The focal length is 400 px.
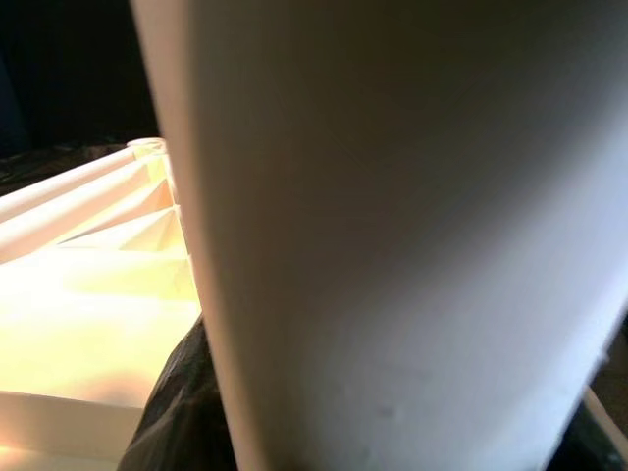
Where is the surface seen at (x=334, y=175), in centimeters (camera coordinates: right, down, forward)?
(0.3, -0.7, 4.8)

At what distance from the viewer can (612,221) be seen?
5.2cm

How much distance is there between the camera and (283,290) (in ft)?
0.181

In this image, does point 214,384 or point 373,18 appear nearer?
point 373,18

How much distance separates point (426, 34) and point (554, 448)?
0.066 meters

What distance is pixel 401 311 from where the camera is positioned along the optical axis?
2.09 inches

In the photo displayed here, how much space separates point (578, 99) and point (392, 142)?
0.022m

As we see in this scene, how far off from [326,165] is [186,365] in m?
0.042

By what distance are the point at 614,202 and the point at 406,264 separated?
28mm

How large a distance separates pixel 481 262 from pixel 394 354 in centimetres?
1.7

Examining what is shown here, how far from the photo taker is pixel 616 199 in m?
0.051

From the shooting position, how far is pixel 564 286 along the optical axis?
0.181ft

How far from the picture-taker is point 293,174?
1.94 inches

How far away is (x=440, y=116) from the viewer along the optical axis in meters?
0.045

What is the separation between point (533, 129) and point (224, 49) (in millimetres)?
37

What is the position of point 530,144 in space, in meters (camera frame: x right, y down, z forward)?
(0.026, -0.010, 0.047)

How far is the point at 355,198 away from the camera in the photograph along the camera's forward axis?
0.160ft

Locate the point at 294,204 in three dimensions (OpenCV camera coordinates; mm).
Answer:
(-2, -3, 50)

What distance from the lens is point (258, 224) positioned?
0.173ft
